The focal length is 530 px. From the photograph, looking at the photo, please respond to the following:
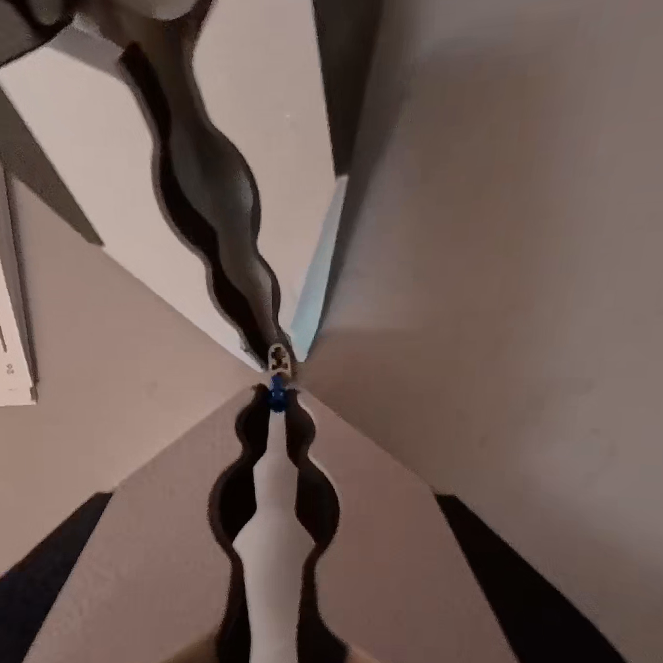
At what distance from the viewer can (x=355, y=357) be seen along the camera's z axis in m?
0.183

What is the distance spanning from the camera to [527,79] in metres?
0.187

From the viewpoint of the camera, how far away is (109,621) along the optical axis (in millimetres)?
63

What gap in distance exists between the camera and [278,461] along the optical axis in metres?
0.181

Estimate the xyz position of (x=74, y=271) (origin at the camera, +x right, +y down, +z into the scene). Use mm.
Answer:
(-91, -19, 186)

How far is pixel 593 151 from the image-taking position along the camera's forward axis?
18.5 centimetres

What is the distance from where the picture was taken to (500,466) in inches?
7.08

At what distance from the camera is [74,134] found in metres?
0.121

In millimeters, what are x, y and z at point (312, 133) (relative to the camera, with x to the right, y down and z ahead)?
(-6, -40, 128)

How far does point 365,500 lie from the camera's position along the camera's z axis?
0.302 ft

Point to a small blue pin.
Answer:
[278, 392]
